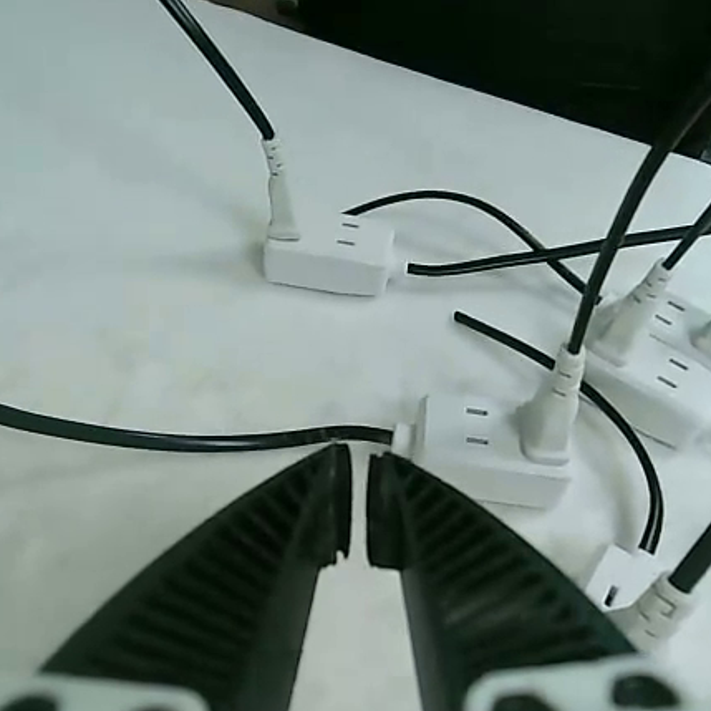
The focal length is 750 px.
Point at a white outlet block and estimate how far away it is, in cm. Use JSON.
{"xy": [670, 390], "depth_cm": 25.9}
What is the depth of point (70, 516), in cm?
21.0
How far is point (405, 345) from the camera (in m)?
0.278
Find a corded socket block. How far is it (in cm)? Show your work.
Pixel: (463, 440)
Opposite edges: (420, 407), (564, 489)
Apparent size = √((564 − 420)² + (489 − 407)²) = 166 px
Actual size ≈ 5.1 cm
Distance from the camera = focal length × actual size ÷ apparent size = 750 × 5.1 ÷ 166 = 23.0 cm
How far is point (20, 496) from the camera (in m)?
0.212
